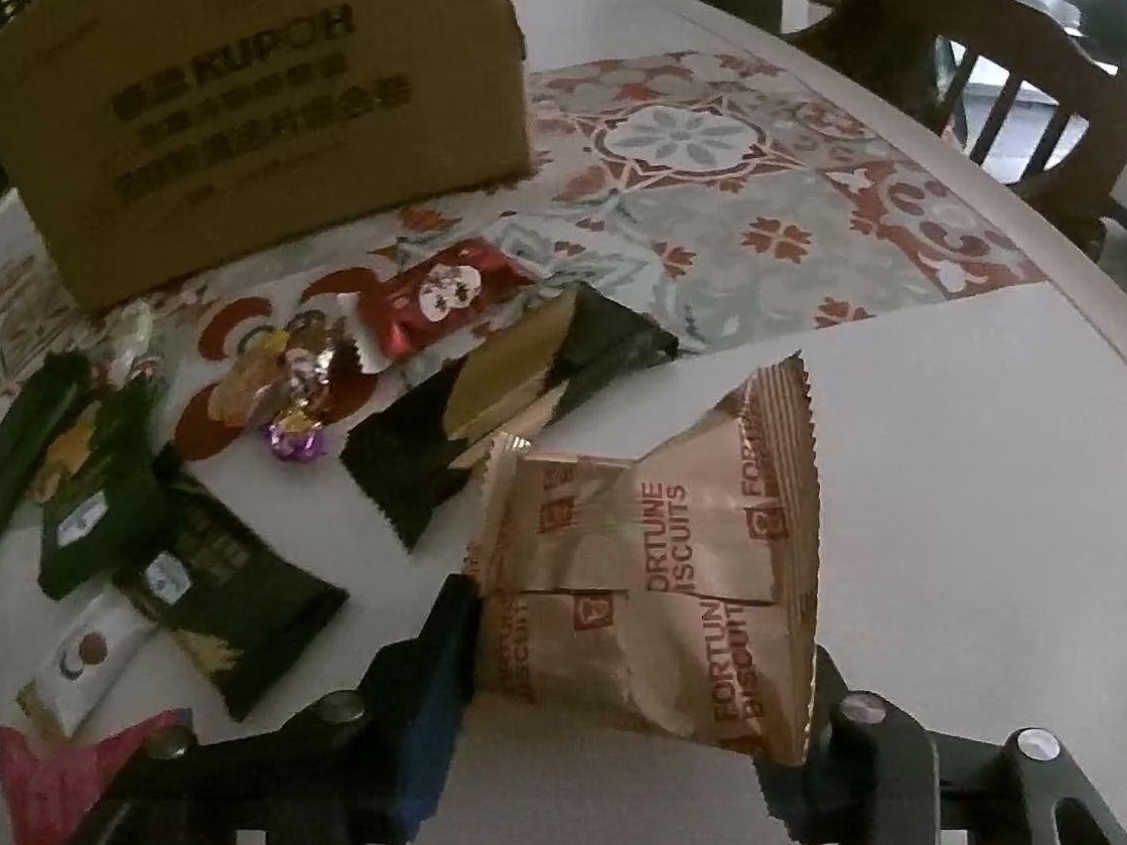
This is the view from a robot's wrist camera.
> A laser rangefinder at the camera fires one pulse that strikes both the red wrapper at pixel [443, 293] and the gold foil packet at pixel [651, 593]. Does the reflection off the red wrapper come back earlier?
A) yes
B) no
B)
> Of the two ends of the x-interval covering the red wrapper and the gold foil packet at pixel [651, 593], which, left or right, is set by the gold foil packet at pixel [651, 593]?
A) right
B) left
A)
> With one ping from a sonar on the camera, would it pick up the echo off the gold foil packet at pixel [651, 593] before the one off the red wrapper?
A) no
B) yes
B)
> If a zoomed-in crop is centered on the red wrapper and I want it on the gold foil packet at pixel [651, 593] instead, which way do I slide the crop, right or left?
A) right
B) left
A)
> Suppose the picture is drawn on a screen starting at its bottom row. Which shows up first, the gold foil packet at pixel [651, 593] or the red wrapper?
A) the red wrapper
B) the gold foil packet
B)
